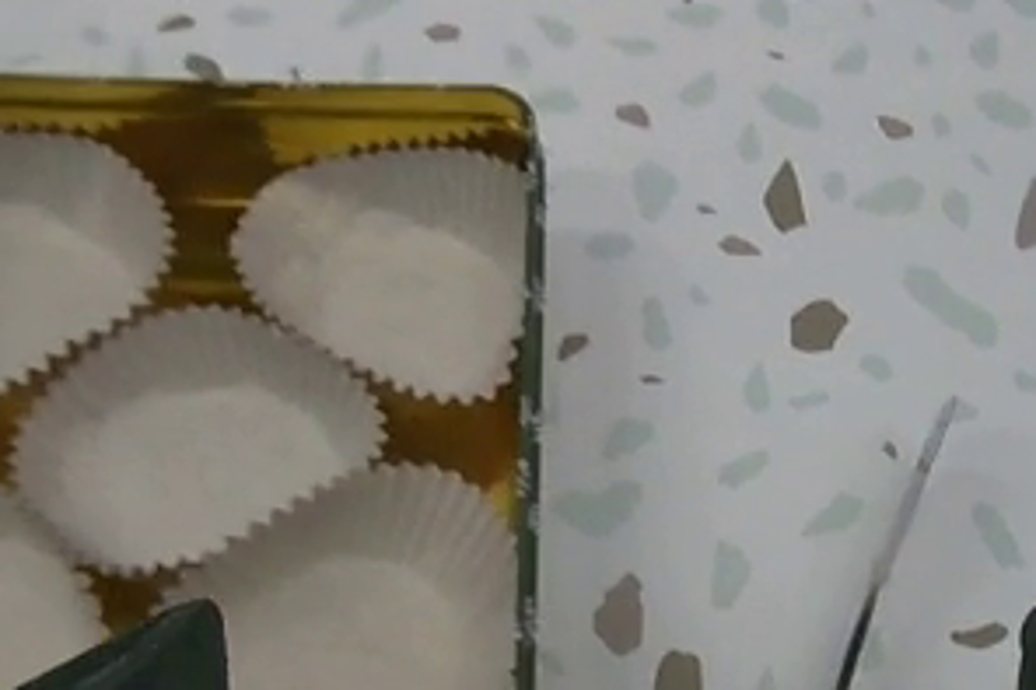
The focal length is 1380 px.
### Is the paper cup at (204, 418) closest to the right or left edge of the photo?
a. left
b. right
a.

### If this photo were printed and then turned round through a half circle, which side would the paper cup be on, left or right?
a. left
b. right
b.

